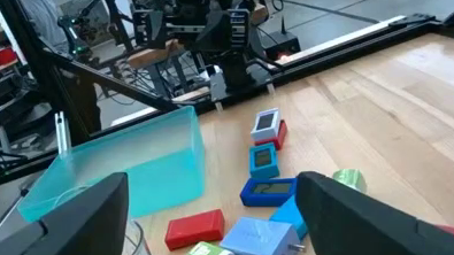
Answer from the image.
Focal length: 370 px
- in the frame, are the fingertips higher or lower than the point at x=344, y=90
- lower
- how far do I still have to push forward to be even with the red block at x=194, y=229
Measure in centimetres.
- 23.3 cm
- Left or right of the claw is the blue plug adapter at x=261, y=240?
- right
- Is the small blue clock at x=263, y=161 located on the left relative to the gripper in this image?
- no
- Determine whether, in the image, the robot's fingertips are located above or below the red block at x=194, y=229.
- above
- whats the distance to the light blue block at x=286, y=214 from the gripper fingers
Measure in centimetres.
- 26.7 cm
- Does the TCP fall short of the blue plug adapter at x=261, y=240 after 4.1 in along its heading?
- yes
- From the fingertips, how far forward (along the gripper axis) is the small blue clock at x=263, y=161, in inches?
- 12.6 in
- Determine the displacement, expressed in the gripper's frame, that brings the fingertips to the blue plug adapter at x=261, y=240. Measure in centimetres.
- right 5.6 cm, then down 14.9 cm, then forward 17.0 cm
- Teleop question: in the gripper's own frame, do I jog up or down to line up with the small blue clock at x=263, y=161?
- down
